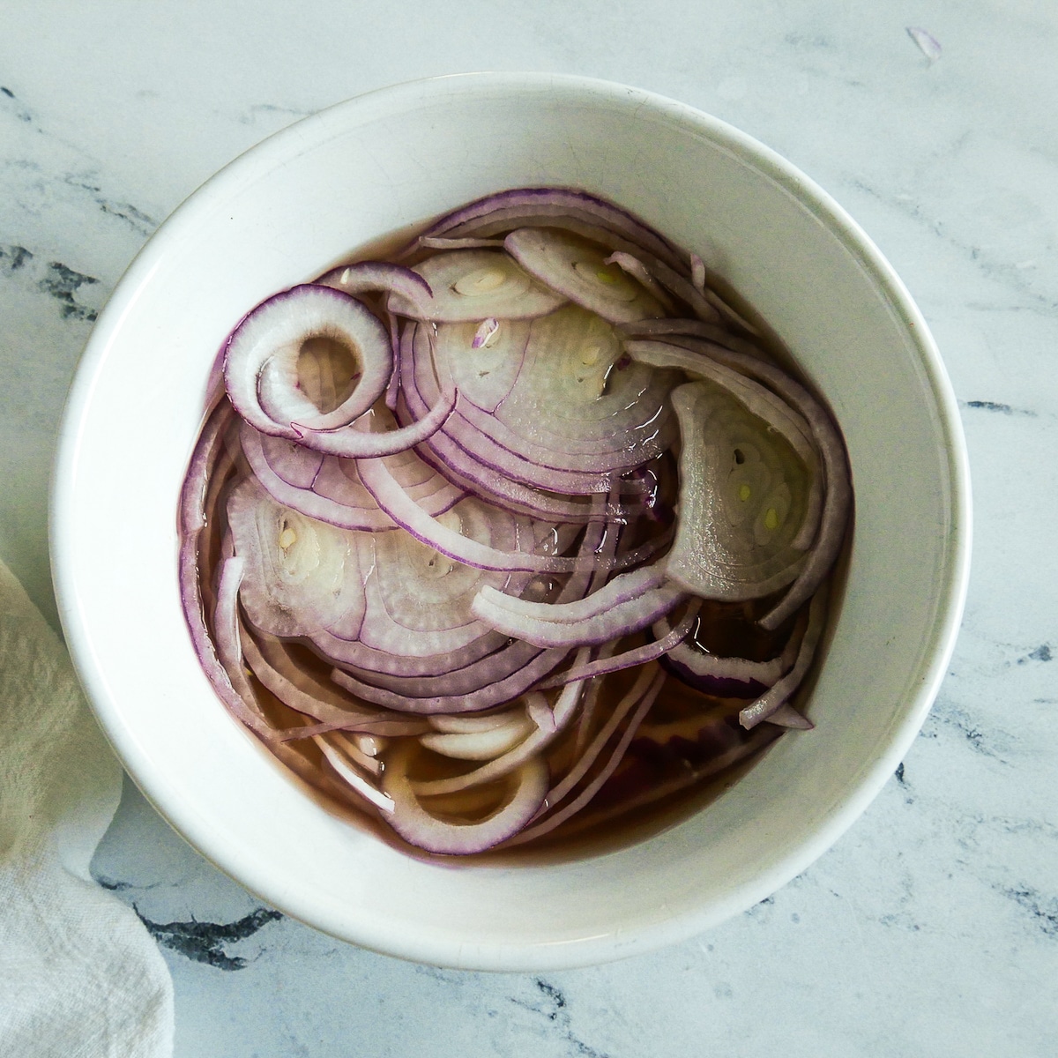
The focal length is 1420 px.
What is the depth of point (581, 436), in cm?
32.2
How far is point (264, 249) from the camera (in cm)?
29.4
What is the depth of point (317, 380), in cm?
32.5
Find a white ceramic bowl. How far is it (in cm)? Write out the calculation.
Position in the image: (388, 195)
Opposite edges: (58, 493), (966, 518)
Span in pixels = sqrt((966 - 58)^2 + (518 - 493)^2) = 908 px
Physical span: about 18.0 cm
Depth = focal length * physical span / span in pixels = 1420 * 18.0 / 908 = 28.1 cm
